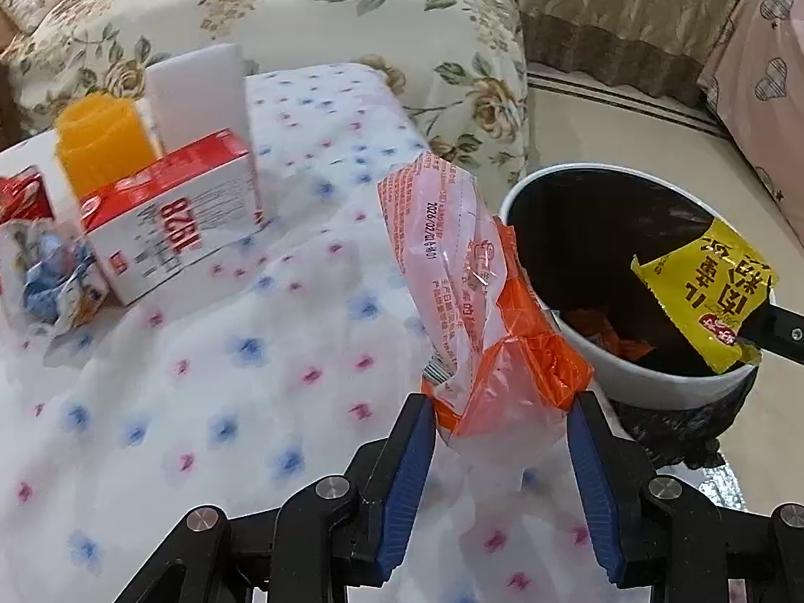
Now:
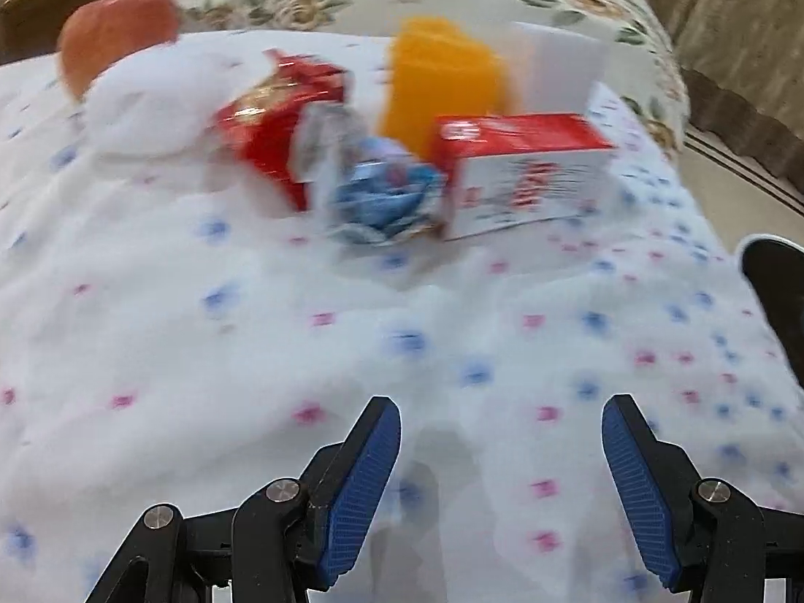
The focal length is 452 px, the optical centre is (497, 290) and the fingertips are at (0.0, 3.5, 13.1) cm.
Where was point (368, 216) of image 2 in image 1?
[44, 313]
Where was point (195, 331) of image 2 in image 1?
out of view
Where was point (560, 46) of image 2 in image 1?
[177, 73]
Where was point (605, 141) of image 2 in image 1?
[236, 153]
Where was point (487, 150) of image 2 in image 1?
[109, 215]
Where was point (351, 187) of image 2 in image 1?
[27, 292]
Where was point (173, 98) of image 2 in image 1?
out of view
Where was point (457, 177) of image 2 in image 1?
[96, 250]
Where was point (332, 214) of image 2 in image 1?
[28, 319]
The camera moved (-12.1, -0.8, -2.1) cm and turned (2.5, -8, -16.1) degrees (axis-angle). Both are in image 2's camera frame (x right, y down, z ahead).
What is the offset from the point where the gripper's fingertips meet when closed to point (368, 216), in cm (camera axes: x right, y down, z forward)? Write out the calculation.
Same point in image 1: (44, 313)
Lens distortion: too large to triangulate
Depth by eye ~ 16.6 cm
Right of the camera ~ -4.9 cm
Down from the camera ~ -2.8 cm
From the fingertips = (right, down, depth) - fingertips = (-4.9, -2.8, 16.6) - (0.0, 3.5, 13.1) = (-4.9, -6.3, 3.5) cm
Between the fingers? no
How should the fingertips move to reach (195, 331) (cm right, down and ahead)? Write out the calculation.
Same point in image 1: out of view, so can't triangulate
Depth by eye ~ 13.3 cm
Right of the camera ~ -10.6 cm
Down from the camera ~ 1.5 cm
From the fingertips = (right, down, depth) - fingertips = (-10.6, 1.5, 13.3) - (0.0, 3.5, 13.1) = (-10.6, -2.0, 0.2) cm
Between the fingers? no
